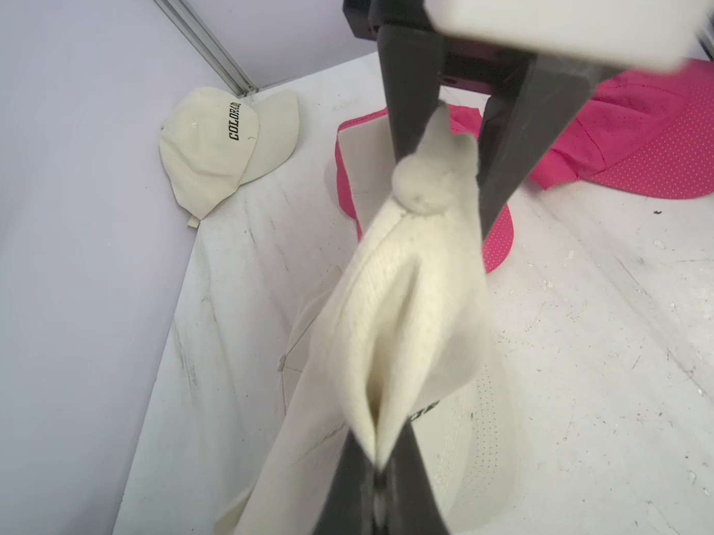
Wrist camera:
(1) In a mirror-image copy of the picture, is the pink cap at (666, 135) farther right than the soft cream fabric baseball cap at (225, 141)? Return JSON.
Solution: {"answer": "no"}
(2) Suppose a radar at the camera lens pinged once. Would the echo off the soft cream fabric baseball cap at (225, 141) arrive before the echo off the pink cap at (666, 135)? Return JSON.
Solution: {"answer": "no"}
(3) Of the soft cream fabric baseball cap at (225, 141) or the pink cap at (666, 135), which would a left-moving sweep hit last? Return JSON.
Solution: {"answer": "the soft cream fabric baseball cap"}
